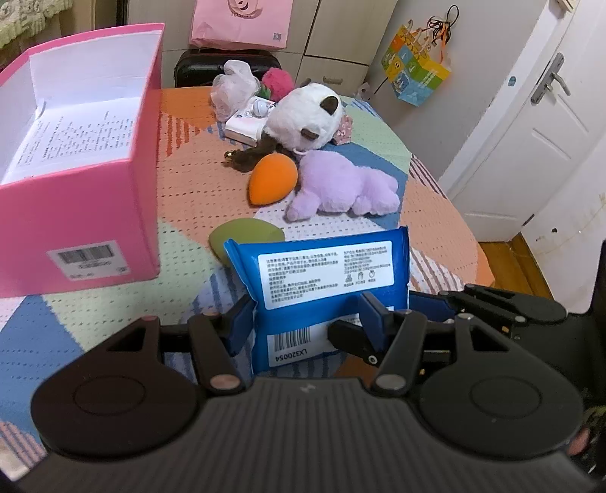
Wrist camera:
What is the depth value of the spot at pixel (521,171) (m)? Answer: 0.899
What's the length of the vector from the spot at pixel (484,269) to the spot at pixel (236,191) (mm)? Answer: 295
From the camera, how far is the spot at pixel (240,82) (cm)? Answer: 28.8
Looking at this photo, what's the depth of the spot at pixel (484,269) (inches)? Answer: 11.5
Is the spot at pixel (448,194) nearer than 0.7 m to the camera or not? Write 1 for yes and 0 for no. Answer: 0
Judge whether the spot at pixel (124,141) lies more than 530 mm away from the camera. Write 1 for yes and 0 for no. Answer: 0
